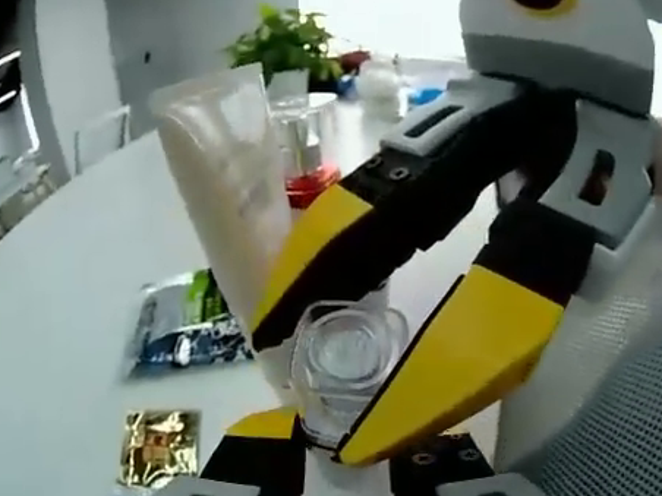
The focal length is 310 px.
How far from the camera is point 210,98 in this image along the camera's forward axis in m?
0.079

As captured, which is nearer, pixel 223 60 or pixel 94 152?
pixel 94 152

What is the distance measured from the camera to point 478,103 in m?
0.093

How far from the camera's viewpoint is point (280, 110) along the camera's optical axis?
12.2 centimetres

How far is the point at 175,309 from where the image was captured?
255 mm

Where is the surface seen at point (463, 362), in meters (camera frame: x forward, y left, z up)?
(0.047, -0.023, -0.019)

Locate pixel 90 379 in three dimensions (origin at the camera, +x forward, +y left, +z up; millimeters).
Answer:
(194, 215, -110)

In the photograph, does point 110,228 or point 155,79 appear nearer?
point 110,228

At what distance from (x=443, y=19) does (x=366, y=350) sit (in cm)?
237.4

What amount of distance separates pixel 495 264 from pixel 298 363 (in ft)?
0.207

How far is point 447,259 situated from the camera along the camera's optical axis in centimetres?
28.4

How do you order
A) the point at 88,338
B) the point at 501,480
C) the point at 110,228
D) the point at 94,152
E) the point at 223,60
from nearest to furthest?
the point at 501,480
the point at 88,338
the point at 110,228
the point at 94,152
the point at 223,60

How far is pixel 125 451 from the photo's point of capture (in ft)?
0.482

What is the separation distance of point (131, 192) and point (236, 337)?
466mm

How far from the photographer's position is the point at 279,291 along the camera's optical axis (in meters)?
0.078

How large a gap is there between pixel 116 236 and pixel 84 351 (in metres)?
0.217

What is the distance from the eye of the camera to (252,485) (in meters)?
0.058

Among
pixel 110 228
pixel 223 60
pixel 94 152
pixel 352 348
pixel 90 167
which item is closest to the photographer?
pixel 352 348

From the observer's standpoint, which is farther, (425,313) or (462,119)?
(425,313)

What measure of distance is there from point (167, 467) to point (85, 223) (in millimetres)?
498

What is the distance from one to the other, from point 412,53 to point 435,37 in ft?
0.717

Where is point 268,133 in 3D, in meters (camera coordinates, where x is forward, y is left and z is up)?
(0.113, 0.024, 0.044)

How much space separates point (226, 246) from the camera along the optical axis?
96 millimetres
